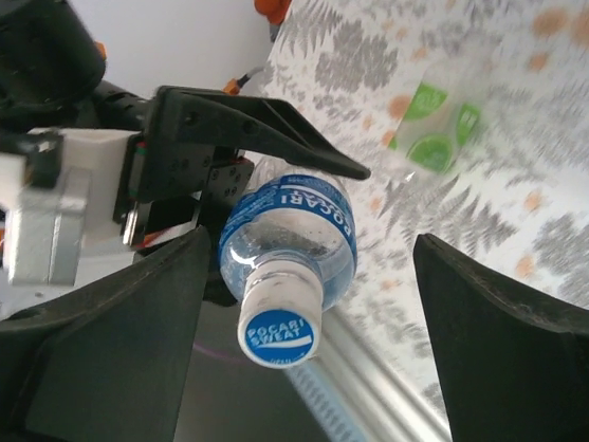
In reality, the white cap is 2.9 centimeters wide.
